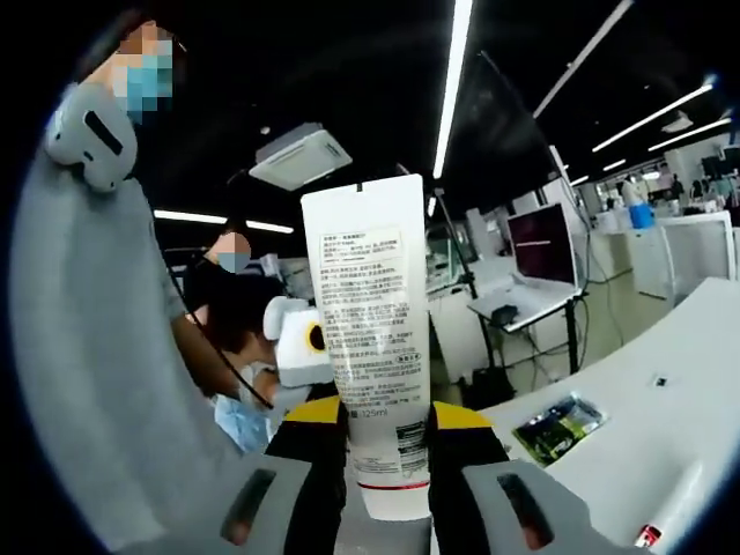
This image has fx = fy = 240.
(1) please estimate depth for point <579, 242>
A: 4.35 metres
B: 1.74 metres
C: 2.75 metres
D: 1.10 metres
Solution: C
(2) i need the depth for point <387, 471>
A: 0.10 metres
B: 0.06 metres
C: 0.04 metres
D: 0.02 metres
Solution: A
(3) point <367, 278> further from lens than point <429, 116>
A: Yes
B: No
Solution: B
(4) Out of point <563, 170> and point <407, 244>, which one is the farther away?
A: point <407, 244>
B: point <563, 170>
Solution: B
